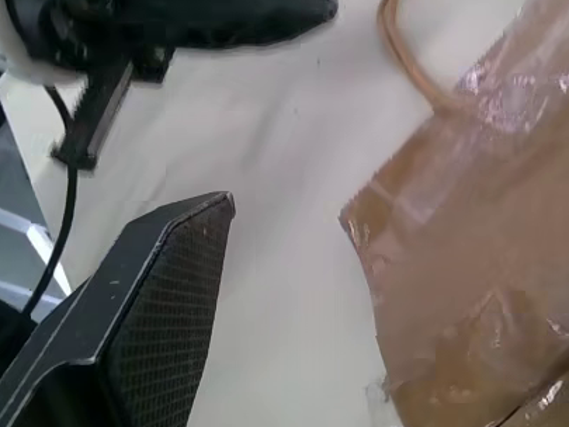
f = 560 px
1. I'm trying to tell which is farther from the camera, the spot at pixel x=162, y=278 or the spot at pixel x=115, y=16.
The spot at pixel x=115, y=16.
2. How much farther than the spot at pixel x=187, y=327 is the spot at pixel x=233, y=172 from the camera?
19 cm.
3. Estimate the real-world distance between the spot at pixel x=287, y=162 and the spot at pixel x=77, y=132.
9 cm.
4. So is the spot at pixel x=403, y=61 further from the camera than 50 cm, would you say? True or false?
False.
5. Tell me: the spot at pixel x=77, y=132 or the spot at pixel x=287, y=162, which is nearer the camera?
The spot at pixel x=77, y=132.
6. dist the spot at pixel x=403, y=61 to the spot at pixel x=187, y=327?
18 cm.
